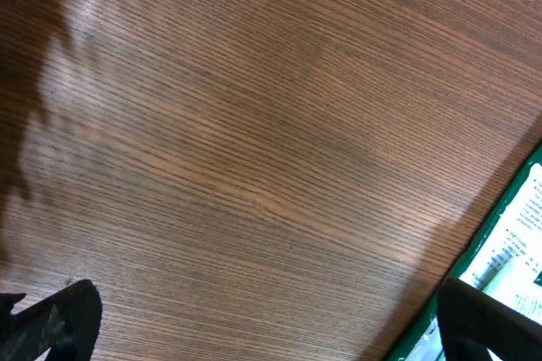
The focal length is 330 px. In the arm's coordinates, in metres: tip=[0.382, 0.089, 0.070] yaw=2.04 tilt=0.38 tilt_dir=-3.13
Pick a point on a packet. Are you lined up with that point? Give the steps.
Packet: pixel (538, 215)
Spot straight below the gripper: (241, 225)
Offset right in the image ≈ 0.180 m
Offset up in the image ≈ 0.004 m
Image right, in the arm's axes = (cos(yaw), sin(yaw)) = (cos(2.04), sin(2.04)) = (-0.452, 0.892)
Image up, in the arm's axes = (-sin(yaw), cos(yaw)) = (-0.892, -0.452)
Move = offset right · image right + offset up · image up = 0.180 · (-0.452, 0.892) + 0.004 · (-0.892, -0.452) = (-0.085, 0.159) m
New position = tip + move = (0.382, 0.089) + (-0.085, 0.159) = (0.297, 0.248) m
Length of the move = √((-0.085)² + 0.159²) = 0.180 m
Lined up (within 0.02 m)? 0.180 ≥ 0.02, so no
